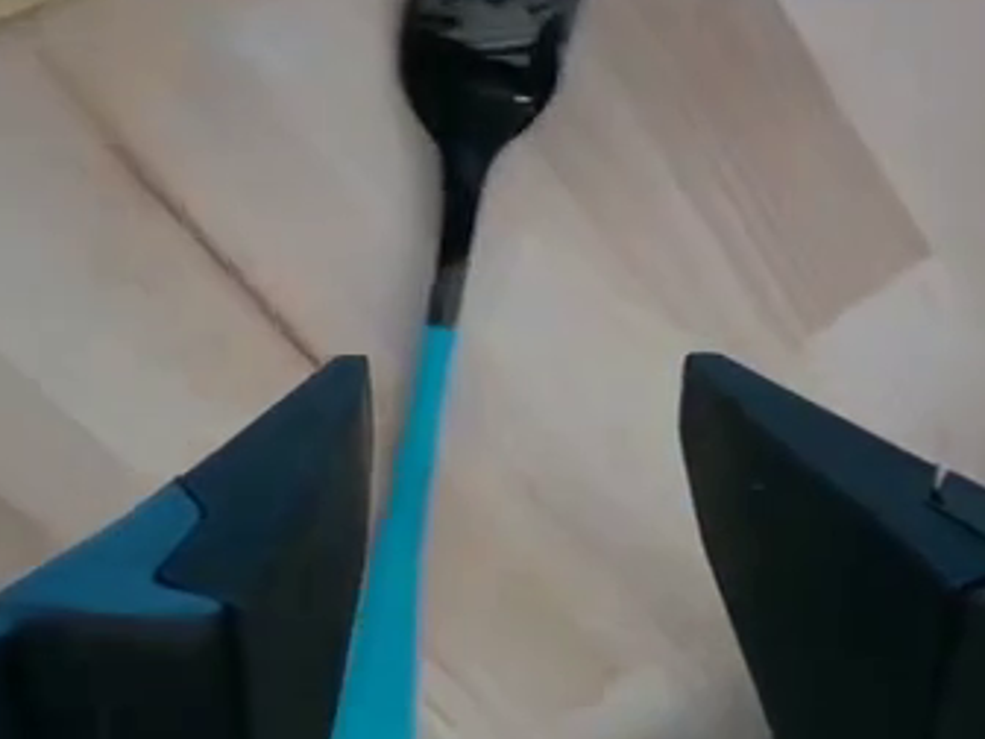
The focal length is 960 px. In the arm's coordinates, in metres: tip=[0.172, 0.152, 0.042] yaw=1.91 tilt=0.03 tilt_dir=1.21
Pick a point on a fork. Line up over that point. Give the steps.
Fork: at (464, 107)
Going straight down, the gripper lands at: (513, 232)
Error right in the image ≈ -0.008 m
Error up in the image ≈ 0.022 m
Image right, in the arm's axes = (cos(yaw), sin(yaw)) = (cos(1.91), sin(1.91)) = (-0.333, 0.943)
Image up, in the arm's axes = (-sin(yaw), cos(yaw)) = (-0.943, -0.333)
Move = error right · image right + error up · image up = -0.008 · (-0.333, 0.943) + 0.022 · (-0.943, -0.333) = (-0.018, -0.015) m
New position = tip + move = (0.172, 0.152) + (-0.018, -0.015) = (0.154, 0.137) m
Length of the move = √((-0.018)² + (-0.015)²) = 0.023 m
Lined up before the move (within 0.02 m)? 0.023 ≥ 0.02, so no
